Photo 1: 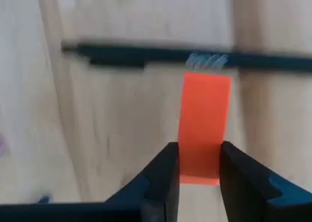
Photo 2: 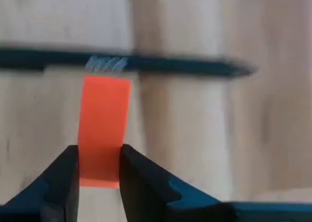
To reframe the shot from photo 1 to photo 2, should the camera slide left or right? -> right
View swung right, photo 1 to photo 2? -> yes
